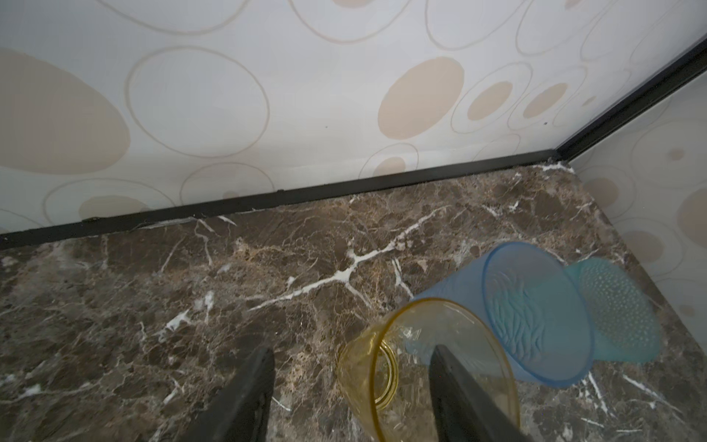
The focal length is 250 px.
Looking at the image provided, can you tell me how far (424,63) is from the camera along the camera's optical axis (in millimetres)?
243

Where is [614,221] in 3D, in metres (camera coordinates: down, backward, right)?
(0.001, -0.489, 0.520)

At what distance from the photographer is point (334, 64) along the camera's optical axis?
213 millimetres

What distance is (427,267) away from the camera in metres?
0.311

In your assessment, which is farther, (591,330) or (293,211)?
(293,211)

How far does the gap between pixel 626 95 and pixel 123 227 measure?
754 millimetres

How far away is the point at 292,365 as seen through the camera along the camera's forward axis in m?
0.233

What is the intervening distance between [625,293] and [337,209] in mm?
289

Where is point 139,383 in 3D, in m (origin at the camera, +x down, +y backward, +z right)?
(0.124, -0.202, -0.172)

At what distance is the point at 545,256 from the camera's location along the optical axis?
17.9 centimetres

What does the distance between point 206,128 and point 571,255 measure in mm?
512

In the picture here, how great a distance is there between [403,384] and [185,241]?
260 mm

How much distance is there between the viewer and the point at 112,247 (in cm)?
23.6

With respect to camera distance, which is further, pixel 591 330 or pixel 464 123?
pixel 464 123

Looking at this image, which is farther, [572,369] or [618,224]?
[618,224]

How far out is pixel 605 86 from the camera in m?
0.384

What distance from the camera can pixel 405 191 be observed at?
0.352 m

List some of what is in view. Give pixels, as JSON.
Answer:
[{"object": "teal glass", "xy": [619, 313]}, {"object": "amber glass", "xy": [363, 367]}]
